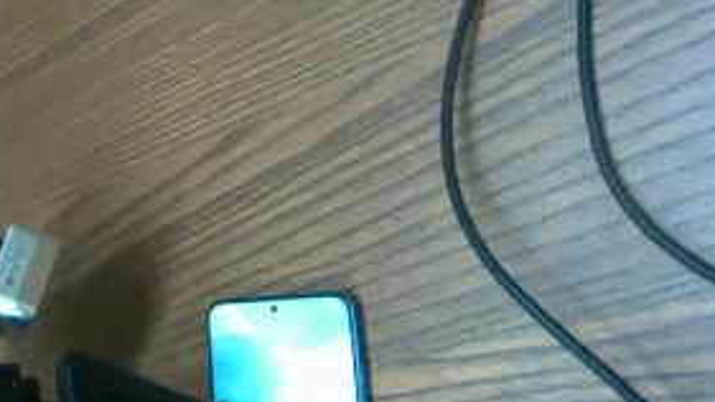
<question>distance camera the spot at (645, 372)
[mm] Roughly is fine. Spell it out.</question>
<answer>three hundred thirteen millimetres</answer>
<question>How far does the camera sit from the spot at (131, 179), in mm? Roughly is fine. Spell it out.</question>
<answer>four hundred eighteen millimetres</answer>
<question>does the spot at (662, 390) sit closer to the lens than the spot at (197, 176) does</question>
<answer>yes</answer>
